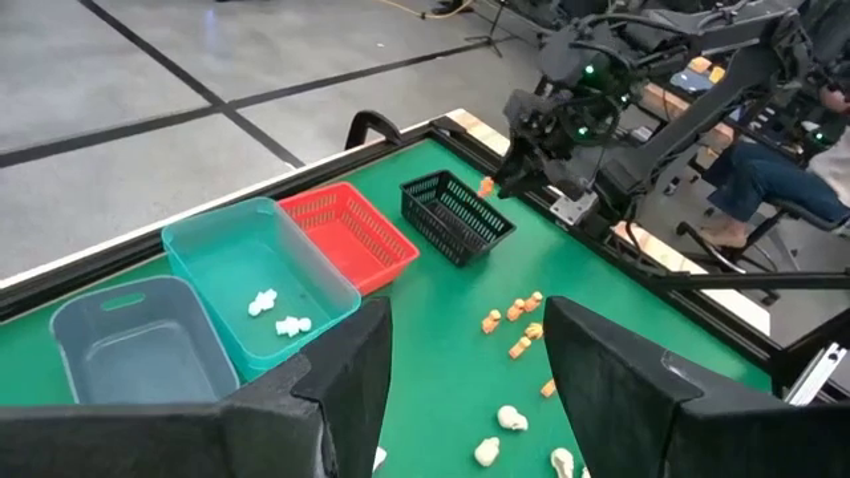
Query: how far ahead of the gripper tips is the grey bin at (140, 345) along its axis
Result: 9.7 in ahead.
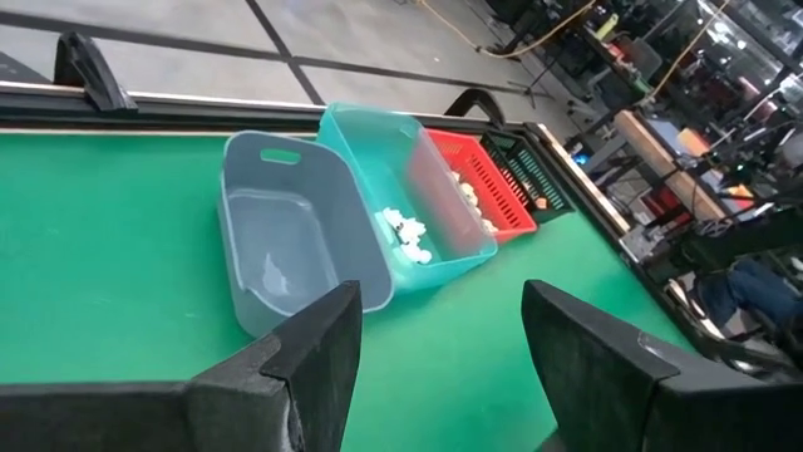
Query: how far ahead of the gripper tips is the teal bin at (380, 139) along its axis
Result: 14.6 in ahead.
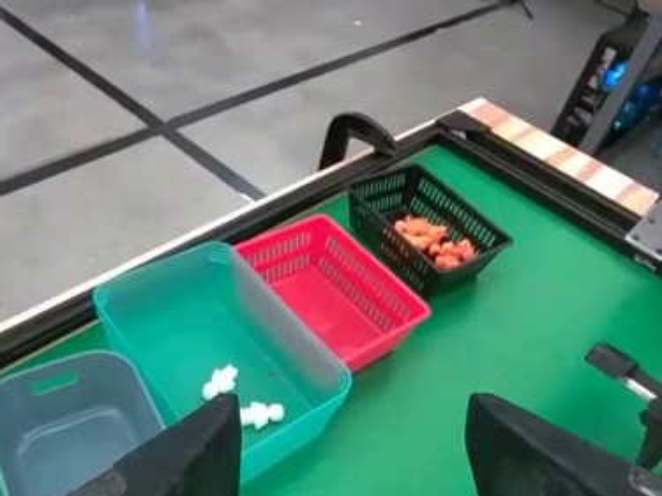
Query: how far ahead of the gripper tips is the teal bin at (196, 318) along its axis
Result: 15.4 in ahead.
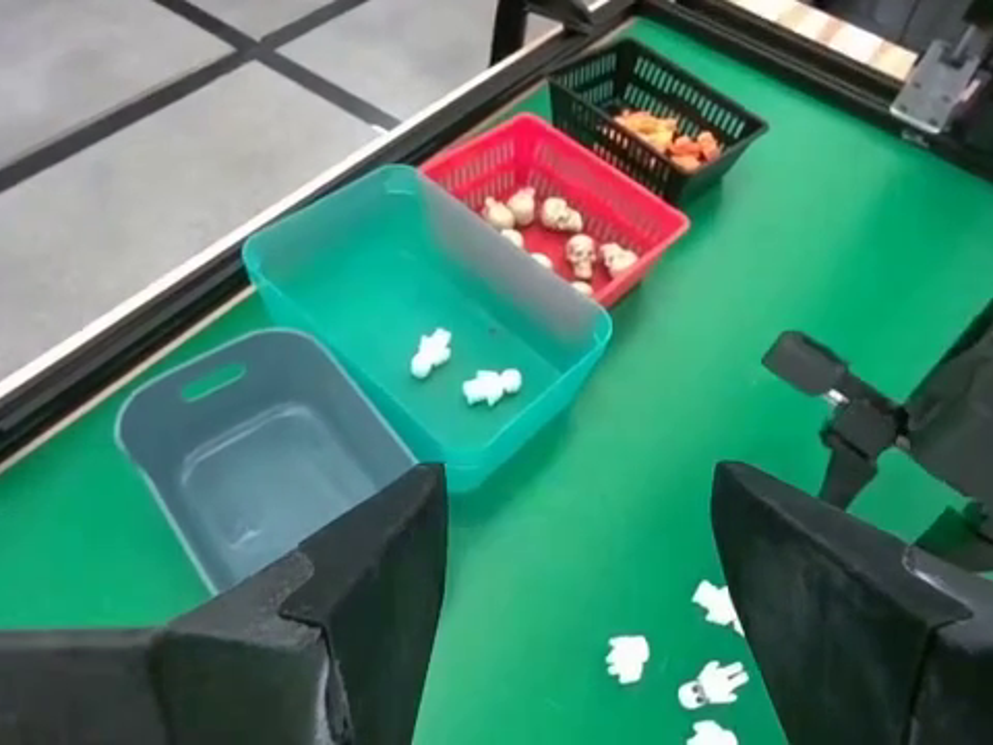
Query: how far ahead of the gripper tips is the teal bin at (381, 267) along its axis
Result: 14.1 in ahead.
